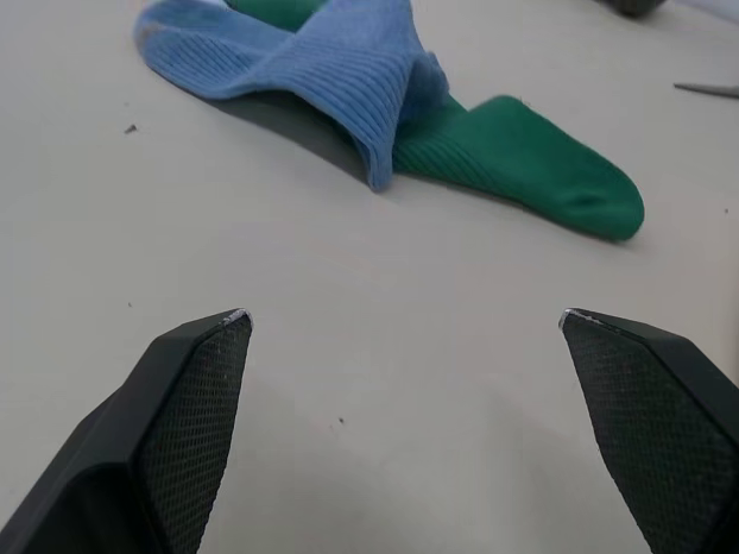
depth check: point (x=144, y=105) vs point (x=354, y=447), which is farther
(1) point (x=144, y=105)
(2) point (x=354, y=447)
(1) point (x=144, y=105)

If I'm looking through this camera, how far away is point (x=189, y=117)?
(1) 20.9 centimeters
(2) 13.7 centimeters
(1) 20.9 centimeters

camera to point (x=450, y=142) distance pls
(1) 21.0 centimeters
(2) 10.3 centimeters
(1) 21.0 centimeters

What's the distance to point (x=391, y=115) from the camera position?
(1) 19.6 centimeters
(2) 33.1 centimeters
(1) 19.6 centimeters

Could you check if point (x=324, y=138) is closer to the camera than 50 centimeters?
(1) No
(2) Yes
(2) Yes

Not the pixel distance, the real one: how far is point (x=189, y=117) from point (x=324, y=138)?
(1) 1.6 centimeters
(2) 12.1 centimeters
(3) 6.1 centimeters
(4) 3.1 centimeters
(3) 6.1 centimeters

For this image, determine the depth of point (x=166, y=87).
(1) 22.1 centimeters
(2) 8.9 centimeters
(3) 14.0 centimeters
(1) 22.1 centimeters

